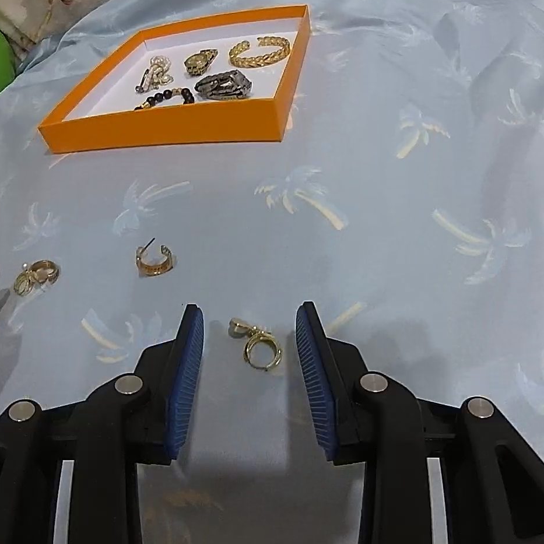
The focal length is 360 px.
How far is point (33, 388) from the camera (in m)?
0.14
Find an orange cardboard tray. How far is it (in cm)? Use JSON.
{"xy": [164, 129], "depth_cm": 23.6}
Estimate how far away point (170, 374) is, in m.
0.08
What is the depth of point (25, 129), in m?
0.34
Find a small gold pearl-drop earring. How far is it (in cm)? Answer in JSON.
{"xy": [259, 344], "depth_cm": 13.8}
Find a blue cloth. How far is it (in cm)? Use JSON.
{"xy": [450, 161], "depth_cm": 18.4}
